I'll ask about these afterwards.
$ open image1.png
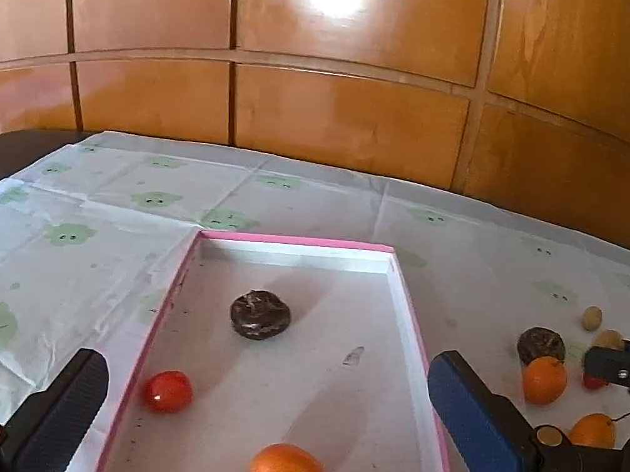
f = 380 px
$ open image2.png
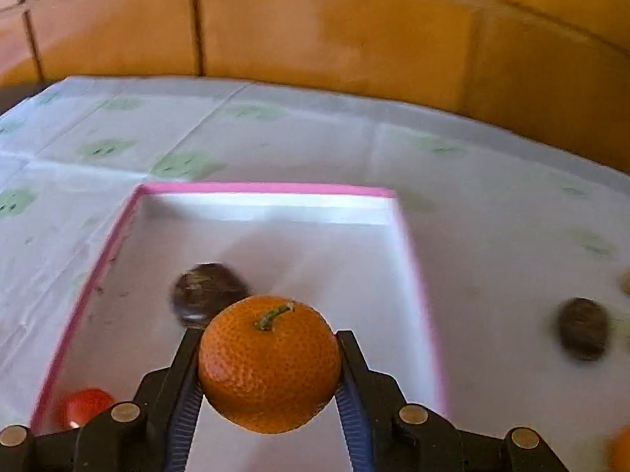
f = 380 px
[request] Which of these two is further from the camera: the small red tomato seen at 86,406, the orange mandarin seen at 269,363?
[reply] small red tomato
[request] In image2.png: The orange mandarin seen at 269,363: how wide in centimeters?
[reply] 3.7
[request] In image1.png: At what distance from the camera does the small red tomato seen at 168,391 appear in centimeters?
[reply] 21.9
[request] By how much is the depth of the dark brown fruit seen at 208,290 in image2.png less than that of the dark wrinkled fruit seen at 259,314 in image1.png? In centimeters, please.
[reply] 7.2
